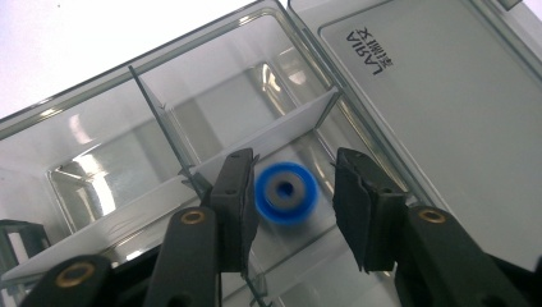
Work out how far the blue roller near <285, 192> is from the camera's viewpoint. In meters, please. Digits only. 0.124
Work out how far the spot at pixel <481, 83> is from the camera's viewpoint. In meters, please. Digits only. 0.153
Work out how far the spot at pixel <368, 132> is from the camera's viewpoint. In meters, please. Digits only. 0.105
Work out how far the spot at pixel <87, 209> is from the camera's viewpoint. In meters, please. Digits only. 0.129
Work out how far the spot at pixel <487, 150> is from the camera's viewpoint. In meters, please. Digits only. 0.143
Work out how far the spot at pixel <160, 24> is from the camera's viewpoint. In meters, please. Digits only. 0.157
